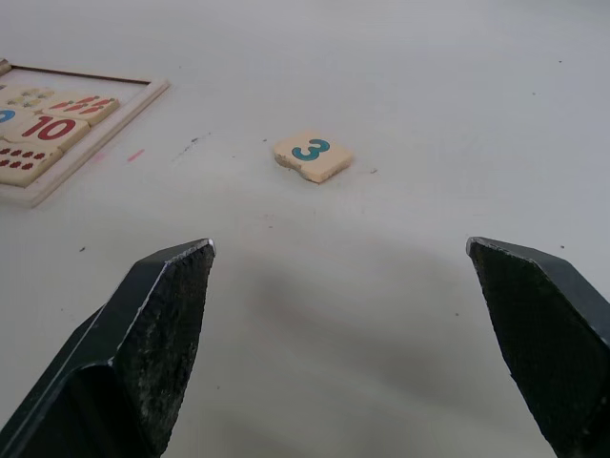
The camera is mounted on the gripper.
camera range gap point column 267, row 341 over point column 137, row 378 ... 5.7cm.
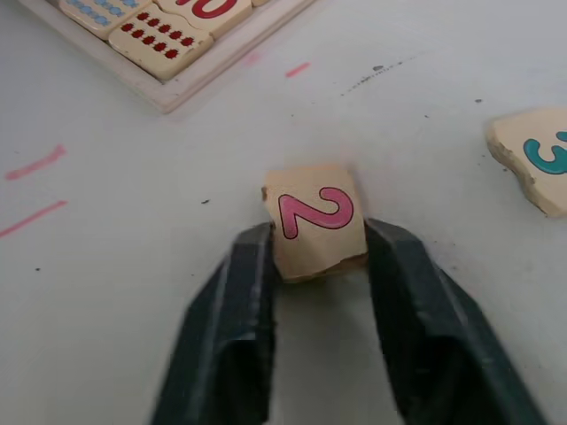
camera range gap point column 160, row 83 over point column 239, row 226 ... 2.5cm.
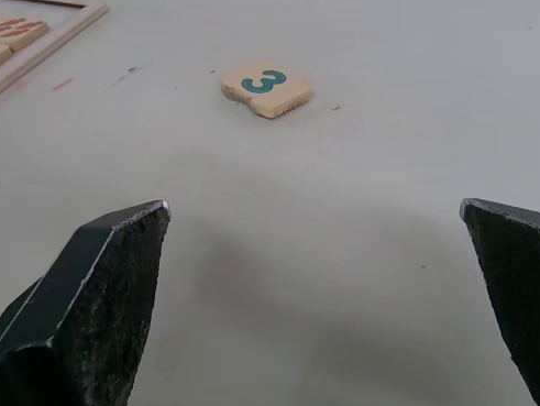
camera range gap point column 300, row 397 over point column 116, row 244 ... 2.4cm.
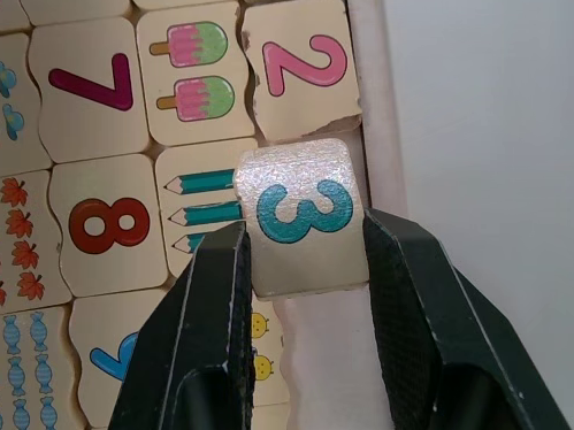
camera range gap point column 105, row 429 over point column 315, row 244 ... 2.5cm.
